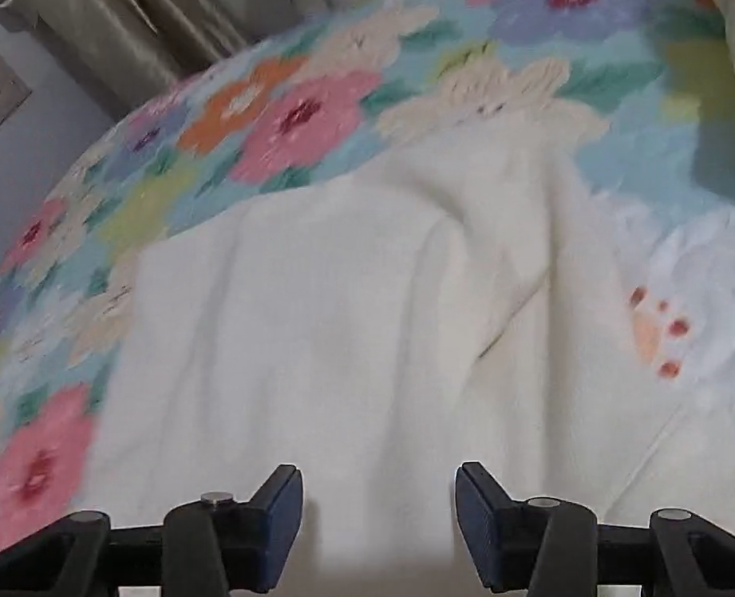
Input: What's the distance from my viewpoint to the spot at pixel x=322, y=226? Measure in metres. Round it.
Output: 0.31
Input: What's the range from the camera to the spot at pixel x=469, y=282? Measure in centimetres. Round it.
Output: 25
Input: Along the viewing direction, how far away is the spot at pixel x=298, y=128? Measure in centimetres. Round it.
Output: 50
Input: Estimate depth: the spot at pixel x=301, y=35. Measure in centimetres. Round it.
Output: 73
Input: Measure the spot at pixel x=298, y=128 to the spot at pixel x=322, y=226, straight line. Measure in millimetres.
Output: 216
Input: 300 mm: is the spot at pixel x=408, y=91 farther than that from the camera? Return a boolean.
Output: true
